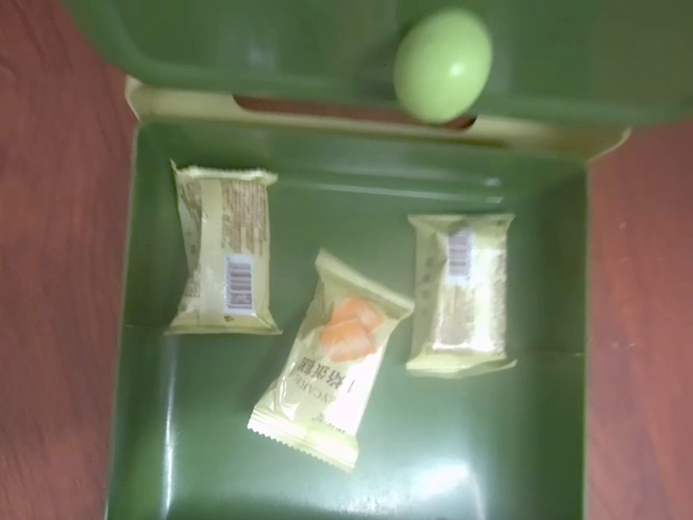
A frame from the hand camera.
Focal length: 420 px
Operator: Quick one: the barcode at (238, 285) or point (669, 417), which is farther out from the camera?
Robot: Point (669, 417).
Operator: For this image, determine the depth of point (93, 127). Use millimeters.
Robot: 213 millimeters.
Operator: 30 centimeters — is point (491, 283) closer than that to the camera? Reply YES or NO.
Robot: YES.
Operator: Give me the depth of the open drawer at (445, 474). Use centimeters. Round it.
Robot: 22 centimeters.
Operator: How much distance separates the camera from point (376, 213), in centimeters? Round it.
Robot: 23 centimeters.
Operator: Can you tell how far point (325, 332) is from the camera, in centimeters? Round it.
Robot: 21 centimeters.
